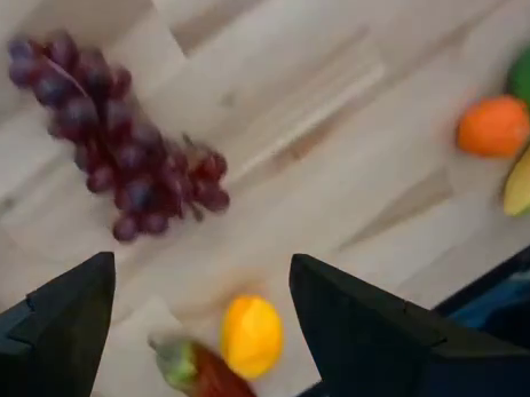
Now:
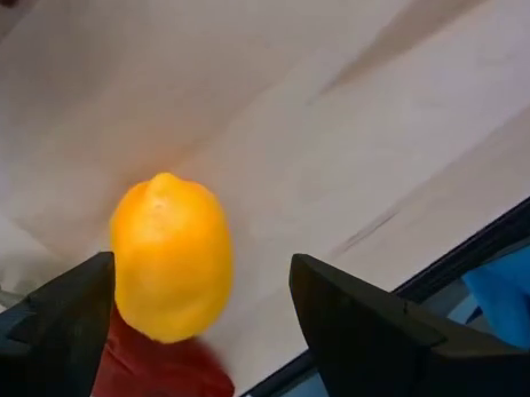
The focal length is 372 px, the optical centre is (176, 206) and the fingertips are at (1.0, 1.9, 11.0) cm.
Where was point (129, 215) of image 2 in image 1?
[237, 320]
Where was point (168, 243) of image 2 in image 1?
[256, 335]
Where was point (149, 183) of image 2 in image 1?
[252, 303]
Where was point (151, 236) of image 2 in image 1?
[248, 332]
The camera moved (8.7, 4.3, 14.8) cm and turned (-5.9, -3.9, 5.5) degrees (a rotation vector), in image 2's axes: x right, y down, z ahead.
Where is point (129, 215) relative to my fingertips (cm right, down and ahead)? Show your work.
Same point in image 1: (237, 320)
Lens distortion: small
Corrected for the turn = (237, 320) rotated by (5.9, 3.9, -5.5) degrees = (270, 273)
Parallax in x = 270 - 129 = 141 px
Pixels from centre = 270 - 176 = 94 px
Depth = (focal length * move right - pixels from centre * move ahead) / parallax = (372 * 8.7 - 94 * 14.8) / 141 = (3236.4 - 1391.2) / 141 = 1845.2 / 141 = 13.1 cm
Right of the camera = (x - centre x) * depth / focal length = (129 - 176) * 13.1 / 372 = -1.7 cm
Down from the camera = (y - centre y) * depth / focal length = (215 - 206) * 13.1 / 372 = 0.3 cm
From the fingertips = (right, down, depth) - fingertips = (-1.7, 0.3, 13.1) - (1.0, 1.9, 11.0) = (-2.7, -1.6, 2.1) cm
Between the fingers? no
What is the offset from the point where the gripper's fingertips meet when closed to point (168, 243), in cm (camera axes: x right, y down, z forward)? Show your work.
Same point in image 1: (256, 335)
Lens distortion: small
Corrected for the turn = (256, 335) rotated by (5.9, 3.9, -5.5) degrees = (290, 286)
Parallax in x = 290 - 168 = 122 px
Pixels from centre = 290 - 176 = 114 px
Depth = (focal length * move right - pixels from centre * move ahead) / parallax = (372 * 8.7 - 114 * 14.8) / 122 = (3236.4 - 1687.2) / 122 = 1549.2 / 122 = 12.7 cm
Right of the camera = (x - centre x) * depth / focal length = (168 - 176) * 12.7 / 372 = -0.3 cm
Down from the camera = (y - centre y) * depth / focal length = (243 - 206) * 12.7 / 372 = 1.3 cm
From the fingertips = (right, down, depth) - fingertips = (-0.3, 1.3, 12.7) - (1.0, 1.9, 11.0) = (-1.3, -0.6, 1.7) cm
Between the fingers? no
